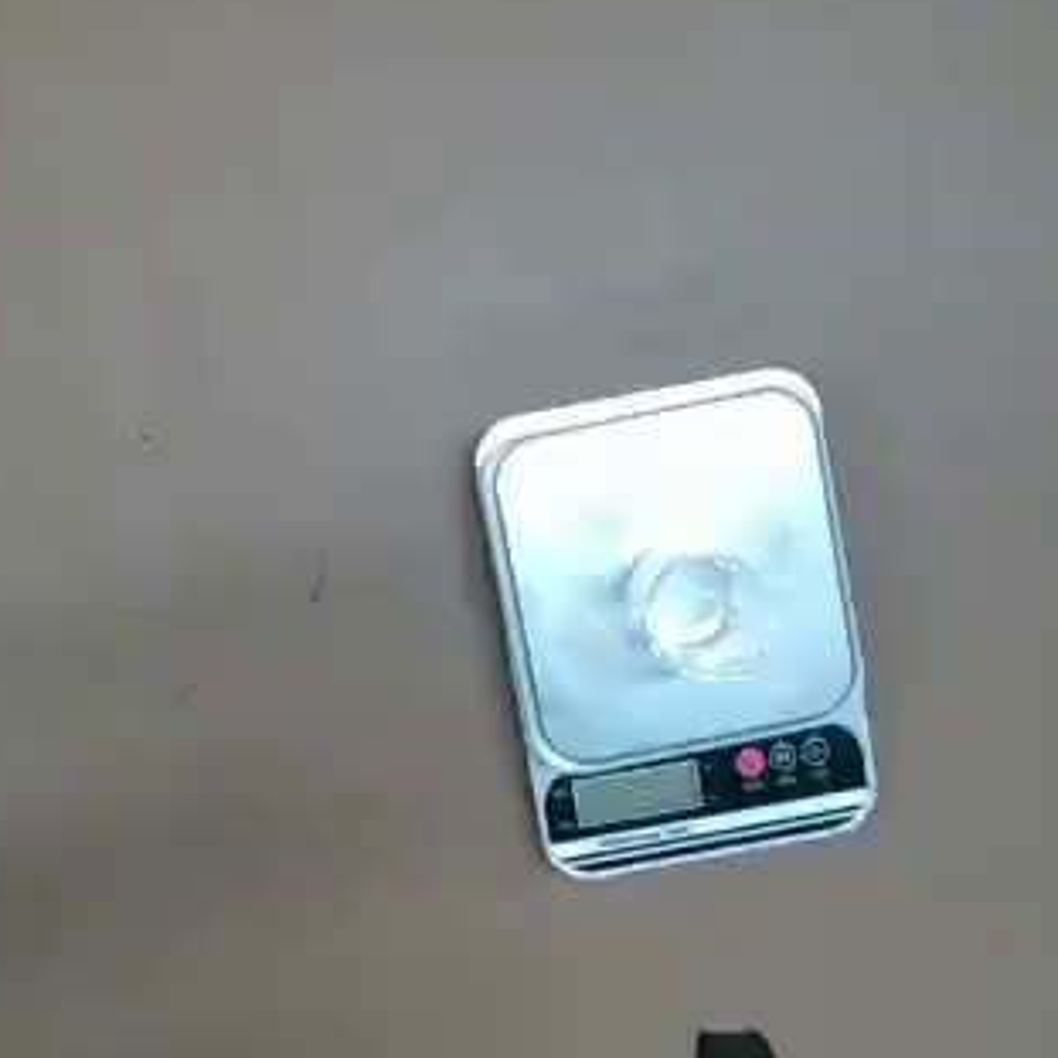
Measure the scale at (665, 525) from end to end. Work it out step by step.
True size ≈ 20.6 cm
Edges: (640, 396), (721, 855)
Size in the image = sqrt((721 - 640)^2 + (855 - 396)^2) = 466 px
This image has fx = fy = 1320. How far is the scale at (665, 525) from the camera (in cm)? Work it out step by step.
Distance = focal length * true size / size in the image = 1320 * 20.6 / 466 = 58.4 cm
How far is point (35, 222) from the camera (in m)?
0.563
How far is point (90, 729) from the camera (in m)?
0.586
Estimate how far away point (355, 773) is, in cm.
58.9
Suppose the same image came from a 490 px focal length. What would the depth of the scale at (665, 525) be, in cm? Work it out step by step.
Distance = focal length * true size / size in the image = 490 * 20.6 / 466 = 21.7 cm
